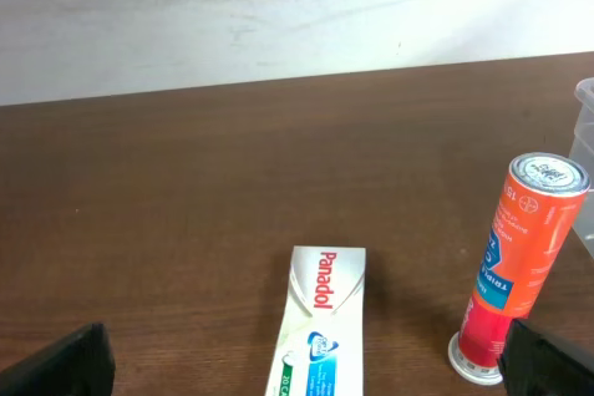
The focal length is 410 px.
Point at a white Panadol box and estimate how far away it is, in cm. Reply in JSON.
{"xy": [314, 390], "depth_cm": 20.4}
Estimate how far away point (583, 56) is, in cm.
56.6
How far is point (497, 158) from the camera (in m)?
0.39
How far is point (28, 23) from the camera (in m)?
0.53
